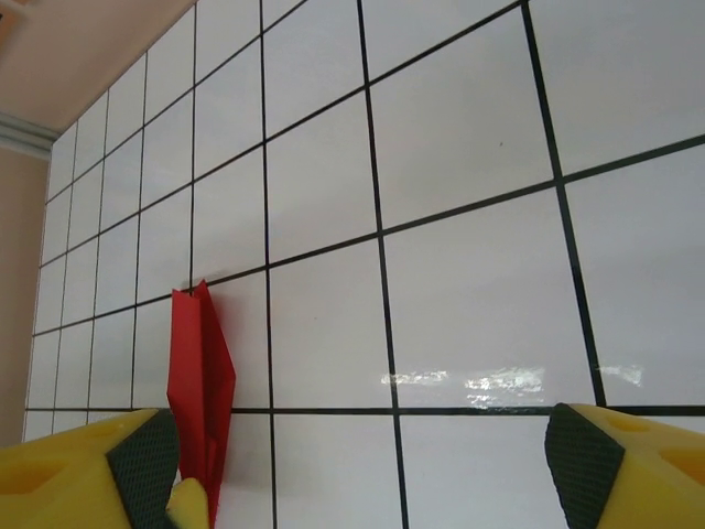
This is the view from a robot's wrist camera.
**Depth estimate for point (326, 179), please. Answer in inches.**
Its depth is about 11.4 inches.

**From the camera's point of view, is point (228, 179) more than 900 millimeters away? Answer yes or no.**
No

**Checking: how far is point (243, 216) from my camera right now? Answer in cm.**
The depth is 34.2 centimeters.

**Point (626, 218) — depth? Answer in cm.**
It's roughly 17.8 centimeters from the lens.

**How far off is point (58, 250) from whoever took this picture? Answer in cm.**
It's about 59.6 centimeters away.

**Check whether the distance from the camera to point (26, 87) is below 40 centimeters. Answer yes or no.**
No

